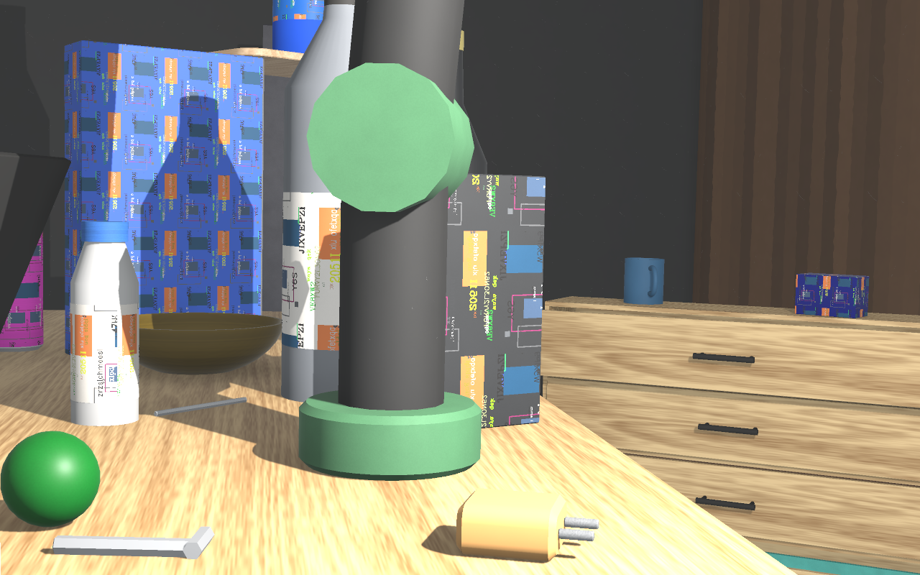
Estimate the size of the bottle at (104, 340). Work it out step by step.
True size ≈ 13.3 cm
Opposite edges: (104, 221), (104, 425)
Size in the image = 425 - 221 = 204 px
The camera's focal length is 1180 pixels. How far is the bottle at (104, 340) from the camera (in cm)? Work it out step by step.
Distance from the camera = focal length × true size / size in the image = 1180 × 13.3 / 204 = 76.9 cm
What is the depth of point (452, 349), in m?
0.77
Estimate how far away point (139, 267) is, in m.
1.10
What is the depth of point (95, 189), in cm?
106.8
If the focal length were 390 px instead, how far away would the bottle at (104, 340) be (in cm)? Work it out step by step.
Distance from the camera = focal length × true size / size in the image = 390 × 13.3 / 204 = 25.4 cm
